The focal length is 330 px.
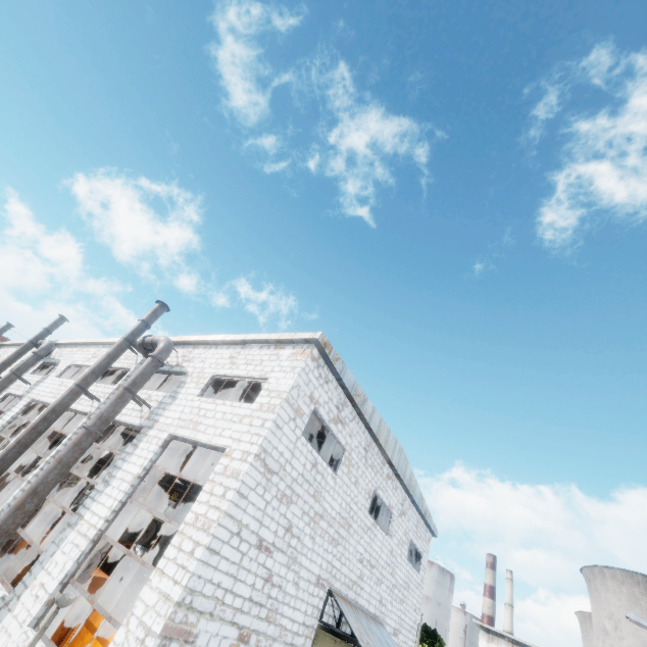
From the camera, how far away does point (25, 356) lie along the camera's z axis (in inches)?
997

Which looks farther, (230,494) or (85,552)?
(85,552)

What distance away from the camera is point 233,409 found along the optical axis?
1050 cm

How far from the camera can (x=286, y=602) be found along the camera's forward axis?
377 inches

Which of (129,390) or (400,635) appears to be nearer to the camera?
(129,390)

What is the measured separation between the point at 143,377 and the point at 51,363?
14.6 metres

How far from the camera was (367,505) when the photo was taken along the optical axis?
1419 centimetres

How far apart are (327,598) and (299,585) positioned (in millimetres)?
1932

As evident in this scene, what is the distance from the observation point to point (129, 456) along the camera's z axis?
10.9 meters

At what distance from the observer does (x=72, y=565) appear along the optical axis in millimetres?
8599

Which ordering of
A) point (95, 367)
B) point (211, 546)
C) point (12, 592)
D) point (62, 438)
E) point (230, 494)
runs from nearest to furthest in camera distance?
point (211, 546) → point (230, 494) → point (12, 592) → point (95, 367) → point (62, 438)

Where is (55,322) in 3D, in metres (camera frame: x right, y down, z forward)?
(-20.18, 0.03, 24.50)

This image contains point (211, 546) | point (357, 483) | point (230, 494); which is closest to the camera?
point (211, 546)

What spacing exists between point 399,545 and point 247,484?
501 inches

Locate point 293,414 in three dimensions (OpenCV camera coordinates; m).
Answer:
(-0.95, 2.89, 10.21)

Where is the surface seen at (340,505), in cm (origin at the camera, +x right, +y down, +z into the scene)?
(63, 691, 1230)

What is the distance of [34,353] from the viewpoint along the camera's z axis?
802 inches

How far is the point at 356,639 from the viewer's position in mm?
10118

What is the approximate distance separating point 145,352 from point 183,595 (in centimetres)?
1089

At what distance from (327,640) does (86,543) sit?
8.23 metres

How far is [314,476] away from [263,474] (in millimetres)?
2610

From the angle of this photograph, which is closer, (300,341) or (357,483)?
(300,341)

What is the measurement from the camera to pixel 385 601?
50.1ft
